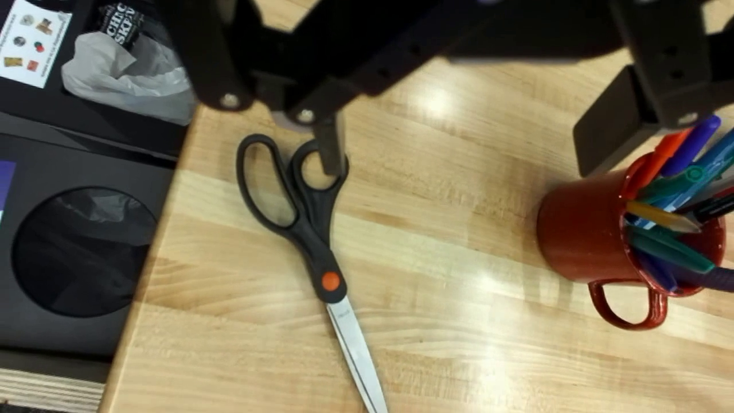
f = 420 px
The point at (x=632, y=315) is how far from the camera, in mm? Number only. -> 311
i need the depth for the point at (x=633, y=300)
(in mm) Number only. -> 315
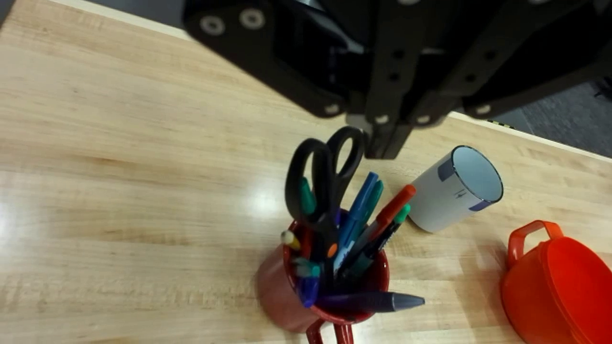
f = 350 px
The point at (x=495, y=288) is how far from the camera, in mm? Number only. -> 420
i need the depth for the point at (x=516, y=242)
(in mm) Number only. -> 439
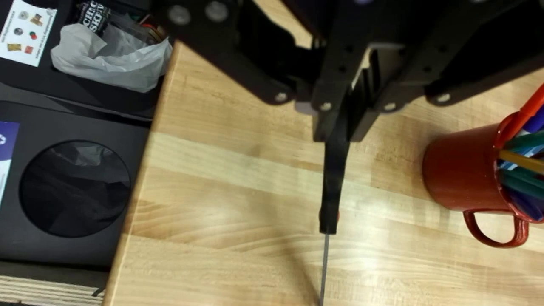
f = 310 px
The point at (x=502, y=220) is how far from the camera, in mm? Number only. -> 274
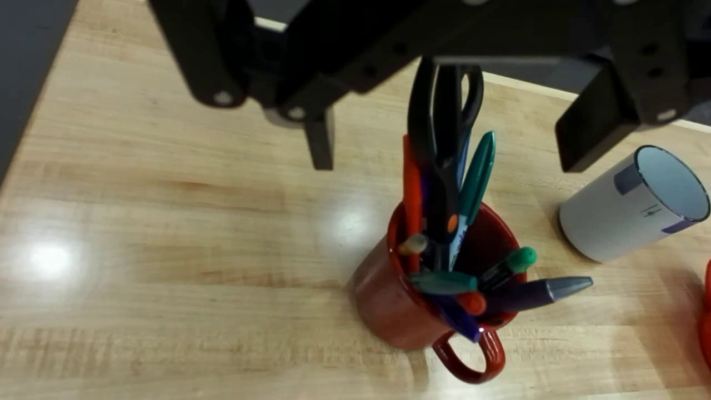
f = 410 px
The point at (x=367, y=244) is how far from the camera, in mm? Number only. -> 285
